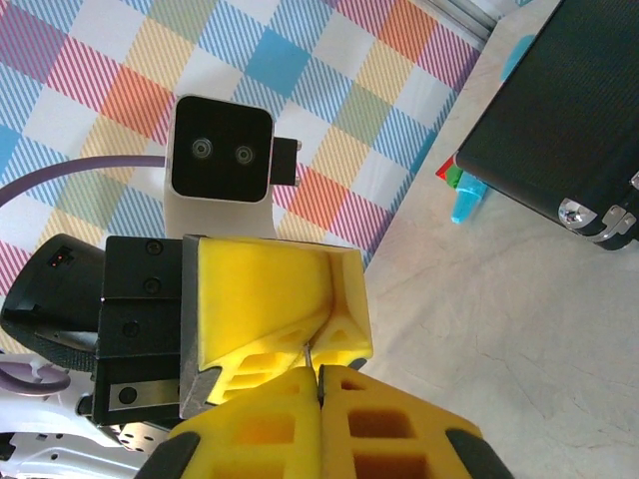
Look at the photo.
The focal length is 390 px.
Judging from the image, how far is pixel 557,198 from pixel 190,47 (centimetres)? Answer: That's roughly 61.0 centimetres.
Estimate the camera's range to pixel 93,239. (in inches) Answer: 26.1 inches from the camera.
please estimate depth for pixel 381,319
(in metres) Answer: Pixel 381,319 sits about 0.557 metres away.
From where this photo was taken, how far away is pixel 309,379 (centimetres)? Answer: Maybe 8.2 centimetres.
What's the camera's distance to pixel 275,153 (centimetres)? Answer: About 18.2 centimetres from the camera.
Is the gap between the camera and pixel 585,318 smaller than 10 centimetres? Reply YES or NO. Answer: NO
